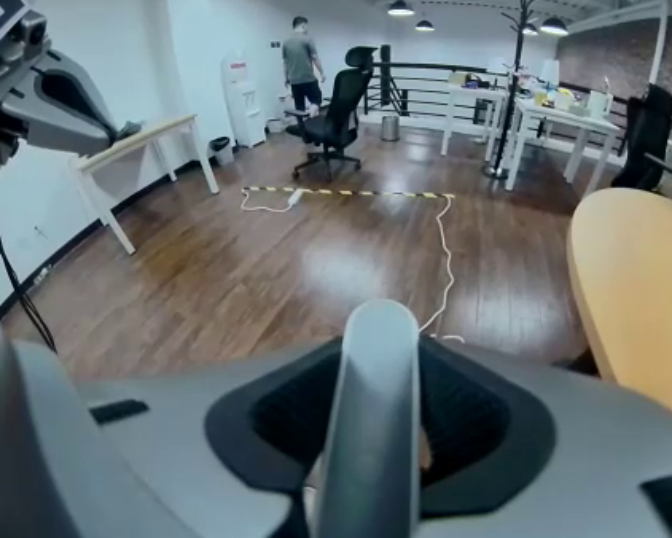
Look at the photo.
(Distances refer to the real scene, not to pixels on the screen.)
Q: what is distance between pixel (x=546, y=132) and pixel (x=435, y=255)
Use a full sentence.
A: Taking depth into account, pixel (x=546, y=132) and pixel (x=435, y=255) are 3.02 meters apart.
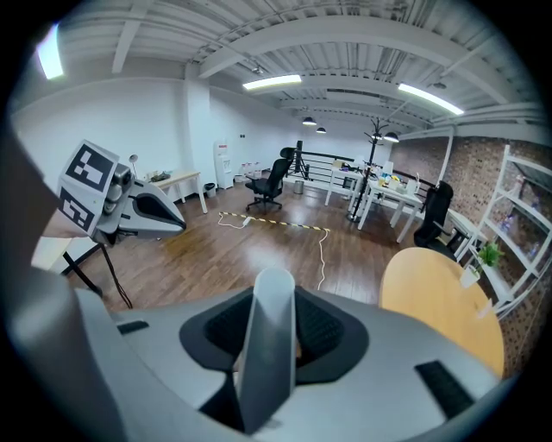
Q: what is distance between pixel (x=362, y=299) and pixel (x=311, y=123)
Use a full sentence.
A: Taking depth into account, pixel (x=362, y=299) and pixel (x=311, y=123) are 5.08 meters apart.
